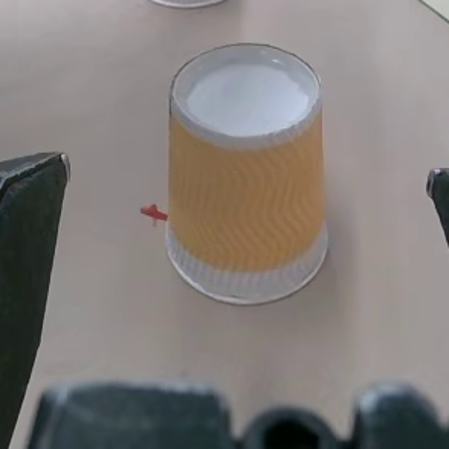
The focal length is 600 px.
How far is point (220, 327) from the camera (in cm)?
23.6
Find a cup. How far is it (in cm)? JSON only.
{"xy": [246, 228], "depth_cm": 21.3}
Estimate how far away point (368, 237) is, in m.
0.264
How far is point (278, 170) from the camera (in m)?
0.202
